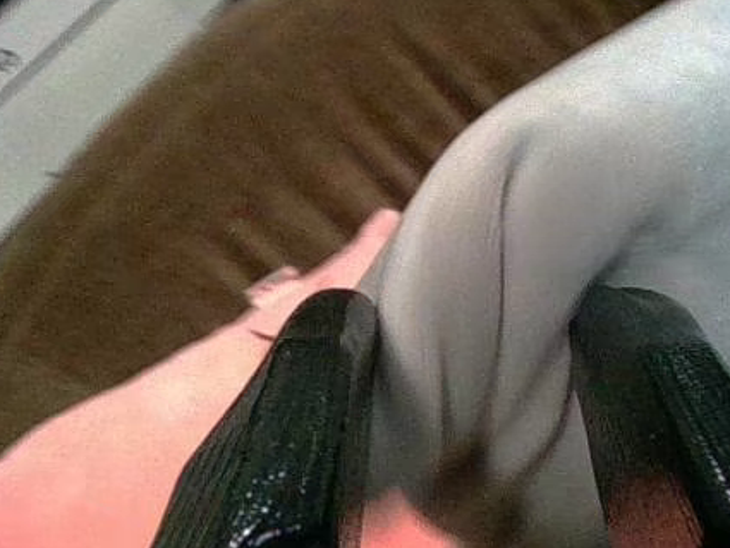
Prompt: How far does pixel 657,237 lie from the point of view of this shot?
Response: 3.8 inches

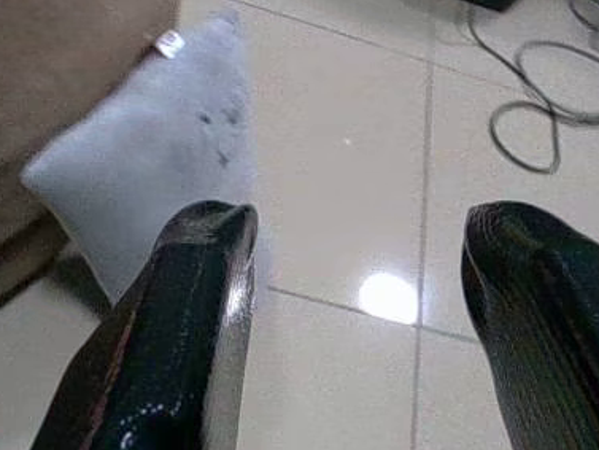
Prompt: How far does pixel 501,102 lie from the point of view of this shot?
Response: 45.2 inches

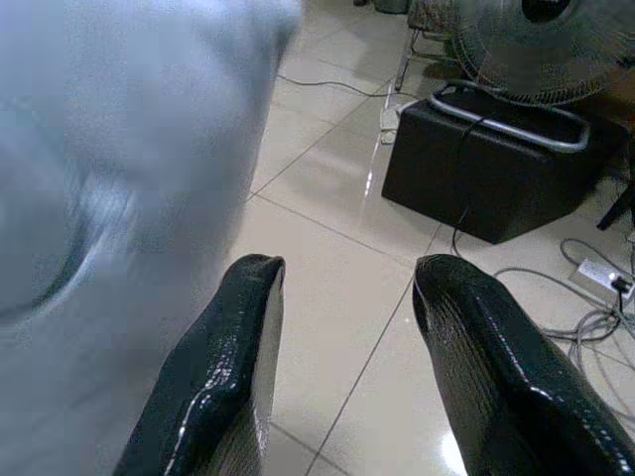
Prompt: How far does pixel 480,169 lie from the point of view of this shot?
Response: 39.3 inches

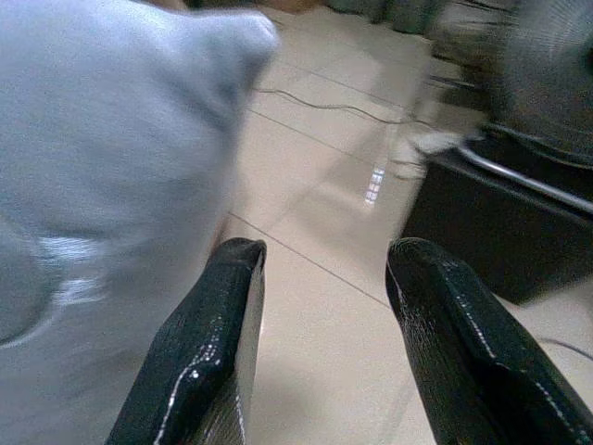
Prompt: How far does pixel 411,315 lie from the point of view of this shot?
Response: 3.3 inches

